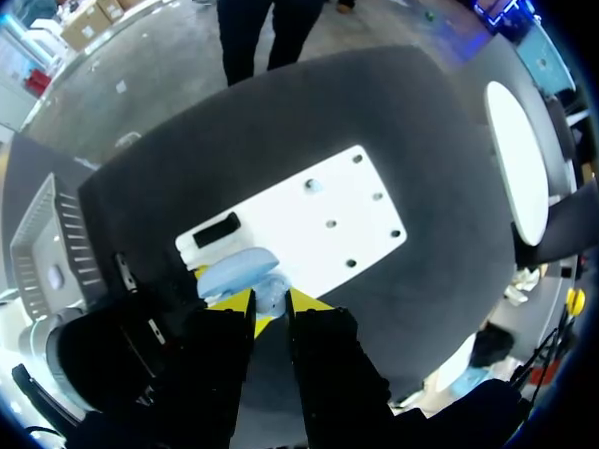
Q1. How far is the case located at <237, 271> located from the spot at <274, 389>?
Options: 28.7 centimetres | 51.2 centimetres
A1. 28.7 centimetres

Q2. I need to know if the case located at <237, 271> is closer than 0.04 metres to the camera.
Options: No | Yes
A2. No

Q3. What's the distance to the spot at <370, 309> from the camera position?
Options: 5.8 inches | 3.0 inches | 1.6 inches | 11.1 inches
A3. 11.1 inches

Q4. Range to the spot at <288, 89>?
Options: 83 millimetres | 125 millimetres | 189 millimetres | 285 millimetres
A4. 285 millimetres

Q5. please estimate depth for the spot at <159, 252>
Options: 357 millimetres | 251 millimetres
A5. 251 millimetres

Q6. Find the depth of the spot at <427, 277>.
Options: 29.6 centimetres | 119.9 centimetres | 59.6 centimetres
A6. 29.6 centimetres

